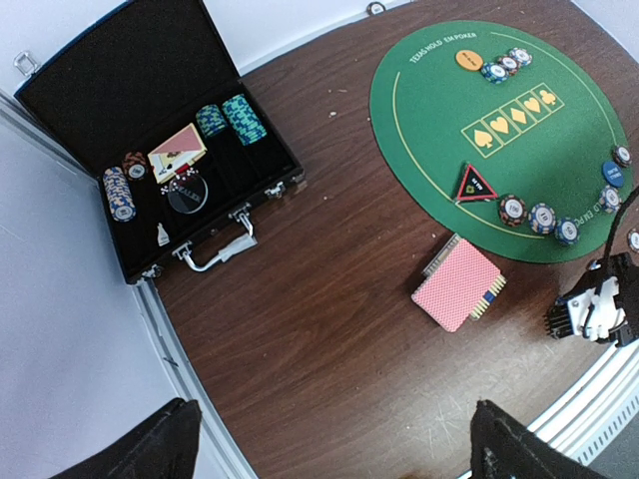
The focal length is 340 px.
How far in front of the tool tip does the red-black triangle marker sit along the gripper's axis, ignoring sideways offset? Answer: 14.0 in
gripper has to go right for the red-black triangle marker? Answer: yep
